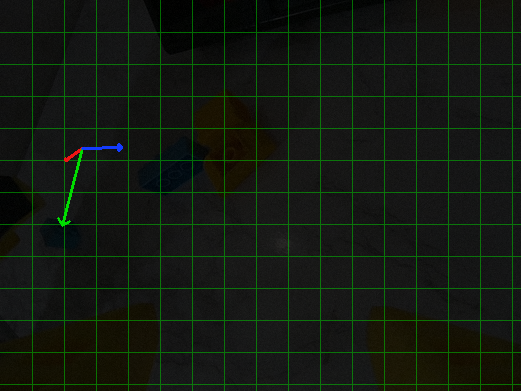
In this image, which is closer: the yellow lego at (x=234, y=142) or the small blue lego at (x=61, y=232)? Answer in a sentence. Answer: Checking the yellow lego at (x=234, y=142) against the small blue lego at (x=61, y=232), the one with less depth is the yellow lego.
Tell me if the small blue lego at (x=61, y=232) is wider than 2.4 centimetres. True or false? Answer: True.
